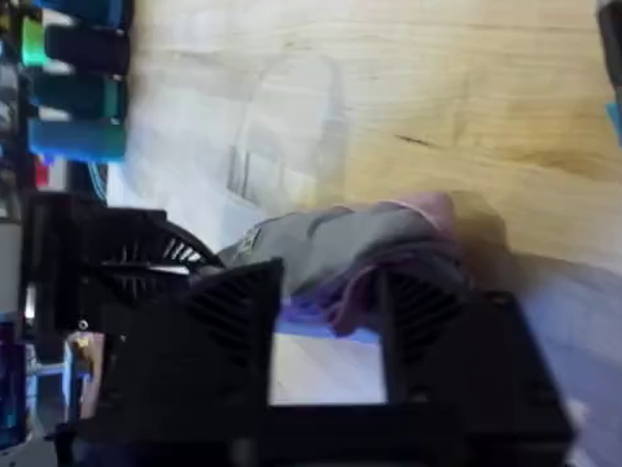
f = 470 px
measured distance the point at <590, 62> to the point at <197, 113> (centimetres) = 45.4
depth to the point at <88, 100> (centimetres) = 81.0
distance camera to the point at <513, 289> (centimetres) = 23.5
